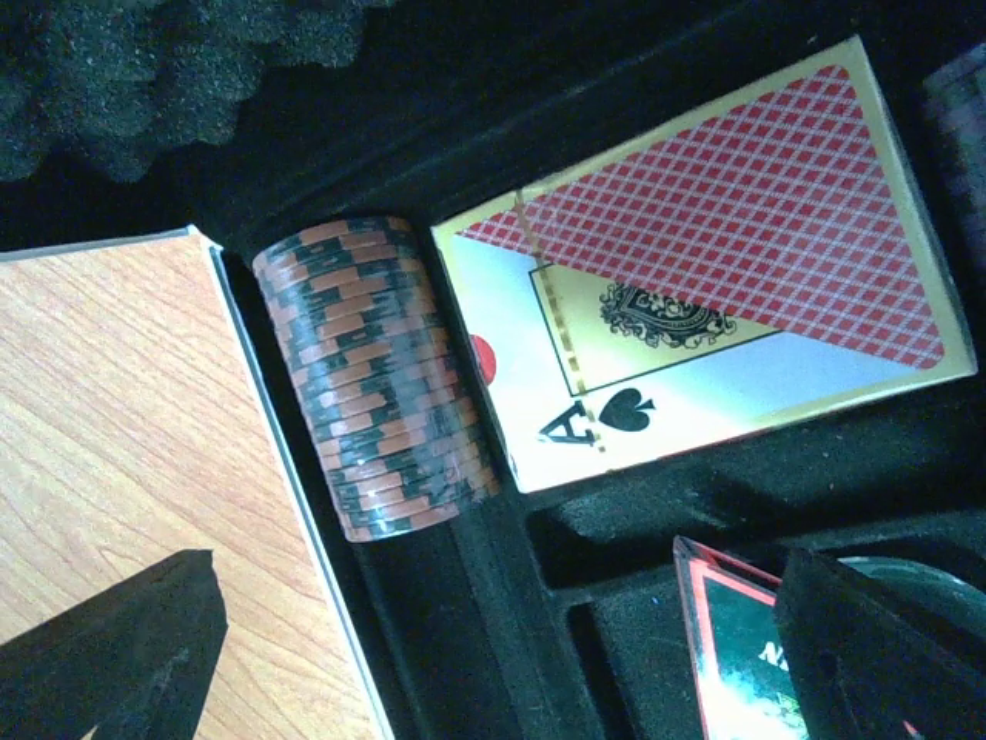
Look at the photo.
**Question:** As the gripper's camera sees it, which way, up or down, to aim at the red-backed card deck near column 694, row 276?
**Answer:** up

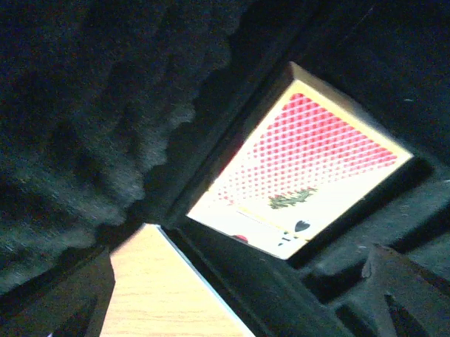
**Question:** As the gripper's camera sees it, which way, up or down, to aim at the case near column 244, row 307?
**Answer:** down

